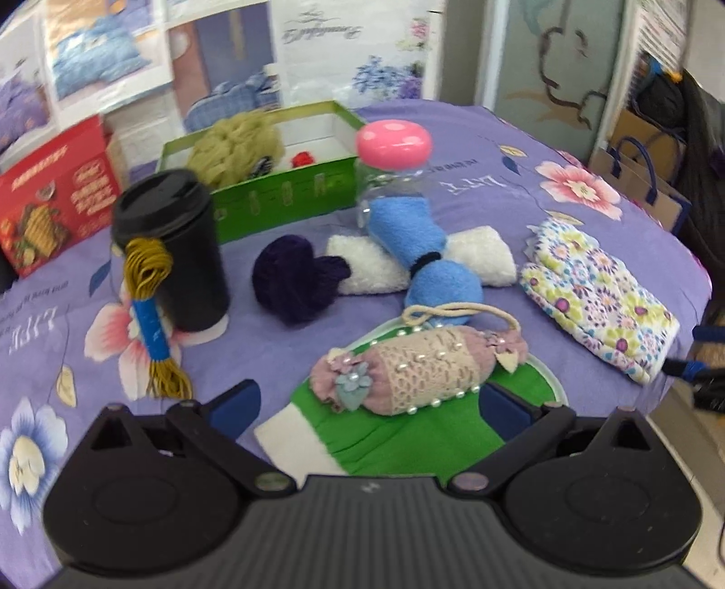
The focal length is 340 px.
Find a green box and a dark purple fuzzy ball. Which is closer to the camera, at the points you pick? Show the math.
Green box: at (288, 195), depth ≈ 33.5 cm
Dark purple fuzzy ball: at (295, 285), depth ≈ 24.0 cm
Compare the depths: 24.0 < 33.5
Answer: dark purple fuzzy ball
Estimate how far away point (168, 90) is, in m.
0.381
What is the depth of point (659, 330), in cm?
22.6
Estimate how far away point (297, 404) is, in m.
0.199
